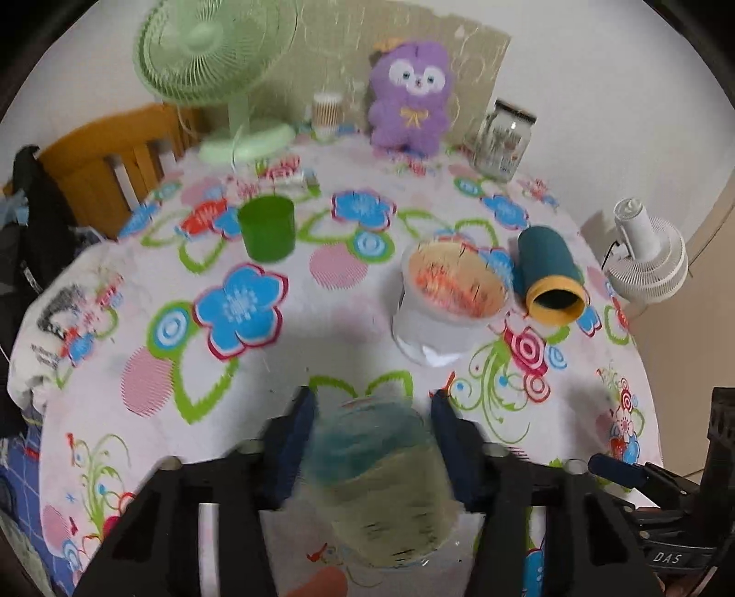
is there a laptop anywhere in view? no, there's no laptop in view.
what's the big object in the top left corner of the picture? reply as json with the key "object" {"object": "fan"}
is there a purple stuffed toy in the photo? yes, there's a purple stuffed toy at the back of the table.
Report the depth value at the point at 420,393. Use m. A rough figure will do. About 0.20 m
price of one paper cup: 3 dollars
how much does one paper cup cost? one paper cup costs 3 dollars.
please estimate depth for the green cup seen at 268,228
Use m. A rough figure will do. About 0.21 m
